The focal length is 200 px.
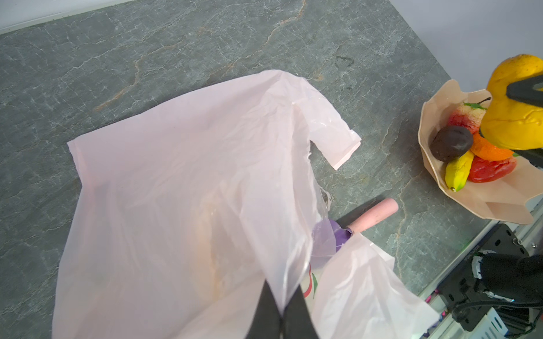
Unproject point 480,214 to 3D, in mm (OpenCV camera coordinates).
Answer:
(337, 68, 308)

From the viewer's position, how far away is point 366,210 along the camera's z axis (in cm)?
34.1

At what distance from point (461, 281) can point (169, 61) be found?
62.3 centimetres

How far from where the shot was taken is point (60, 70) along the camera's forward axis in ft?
1.080

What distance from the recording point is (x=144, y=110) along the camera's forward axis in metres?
0.330

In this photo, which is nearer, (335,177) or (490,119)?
(490,119)

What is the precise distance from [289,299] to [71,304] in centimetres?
33.3

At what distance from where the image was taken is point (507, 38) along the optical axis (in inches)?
15.38

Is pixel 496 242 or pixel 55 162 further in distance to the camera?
pixel 496 242

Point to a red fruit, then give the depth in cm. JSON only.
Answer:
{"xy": [491, 168], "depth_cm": 34.9}

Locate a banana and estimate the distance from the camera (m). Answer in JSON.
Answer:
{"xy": [457, 173], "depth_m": 0.342}

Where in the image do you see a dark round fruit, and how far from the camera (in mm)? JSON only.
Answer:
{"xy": [452, 143], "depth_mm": 337}

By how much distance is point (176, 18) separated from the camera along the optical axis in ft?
1.264

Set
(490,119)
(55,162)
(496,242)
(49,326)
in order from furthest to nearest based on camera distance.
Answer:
1. (496,242)
2. (55,162)
3. (49,326)
4. (490,119)

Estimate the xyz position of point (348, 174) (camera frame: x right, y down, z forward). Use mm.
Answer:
(140, 8, 353)

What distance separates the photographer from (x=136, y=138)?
0.314 meters

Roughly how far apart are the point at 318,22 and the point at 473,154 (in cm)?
40.3

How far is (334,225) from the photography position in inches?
12.09

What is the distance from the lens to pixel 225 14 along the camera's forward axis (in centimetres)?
40.4

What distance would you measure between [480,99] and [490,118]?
0.722 ft
